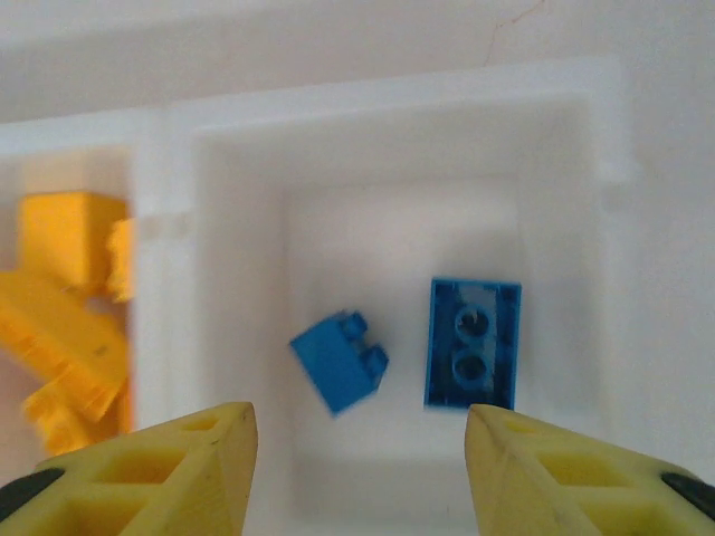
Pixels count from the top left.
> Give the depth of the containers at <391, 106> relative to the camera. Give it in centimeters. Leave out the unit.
11.3
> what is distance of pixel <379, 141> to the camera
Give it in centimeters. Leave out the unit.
13.4
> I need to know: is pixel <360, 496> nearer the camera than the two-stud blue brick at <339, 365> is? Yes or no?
no
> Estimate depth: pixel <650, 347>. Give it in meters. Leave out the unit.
0.172
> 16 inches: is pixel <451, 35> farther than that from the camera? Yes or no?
no
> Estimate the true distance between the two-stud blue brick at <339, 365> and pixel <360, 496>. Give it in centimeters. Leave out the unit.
7.1
